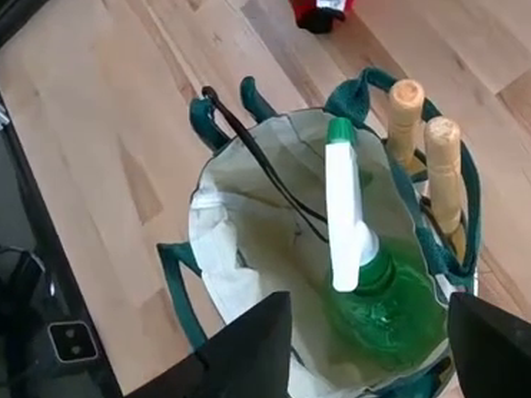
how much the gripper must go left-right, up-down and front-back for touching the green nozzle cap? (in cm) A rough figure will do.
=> 1 cm left; 2 cm up; 15 cm forward.
